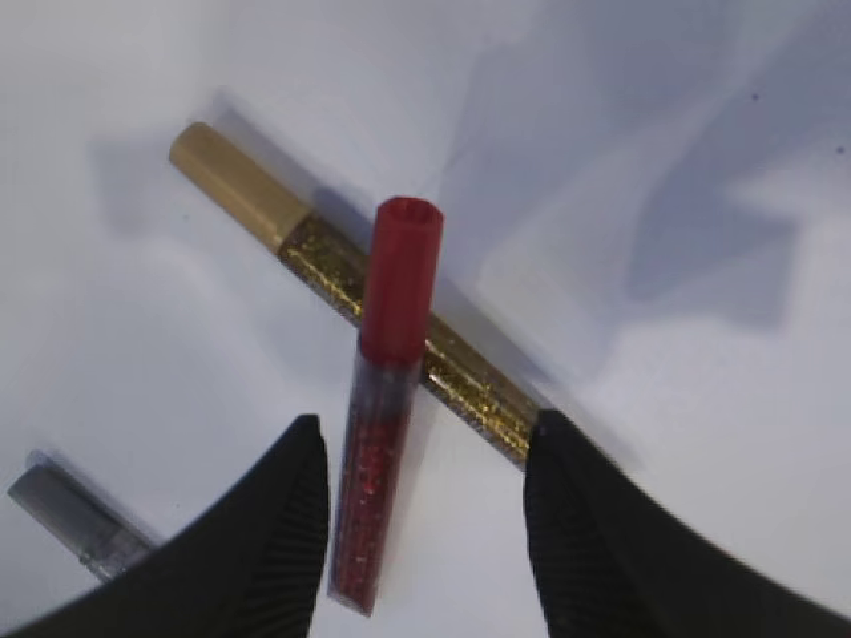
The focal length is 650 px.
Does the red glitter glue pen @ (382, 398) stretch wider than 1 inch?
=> no
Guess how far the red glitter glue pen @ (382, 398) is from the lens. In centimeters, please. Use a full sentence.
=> The camera sees the red glitter glue pen @ (382, 398) at a depth of 14.1 centimeters.
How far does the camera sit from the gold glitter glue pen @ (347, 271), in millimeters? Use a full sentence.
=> The gold glitter glue pen @ (347, 271) lies at roughly 145 millimeters from the camera.
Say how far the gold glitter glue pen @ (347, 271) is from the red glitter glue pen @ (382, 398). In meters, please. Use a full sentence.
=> The gold glitter glue pen @ (347, 271) and the red glitter glue pen @ (382, 398) sit about 0.029 meters from each other.
